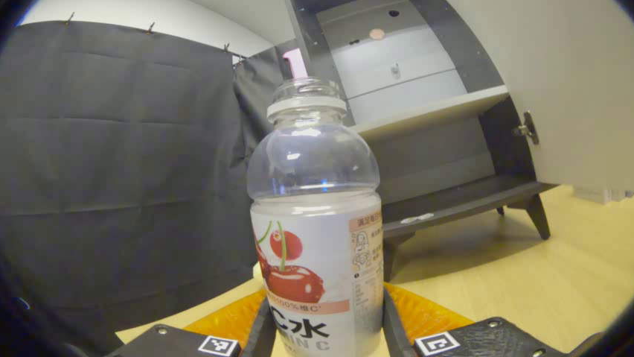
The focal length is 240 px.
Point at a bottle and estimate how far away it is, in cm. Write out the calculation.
Position in the image: (312, 165)
Edges: (253, 226), (381, 218)
Size in pixels = sqrt((381 - 253)**2 + (226 - 218)**2) = 128 px
Actual size ~ 5.4 cm
Distance = focal length * actual size / size in pixels = 240 * 5.4 / 128 = 10.1 cm
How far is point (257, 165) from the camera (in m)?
0.103
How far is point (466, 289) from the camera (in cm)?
27.4
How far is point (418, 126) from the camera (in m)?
0.485
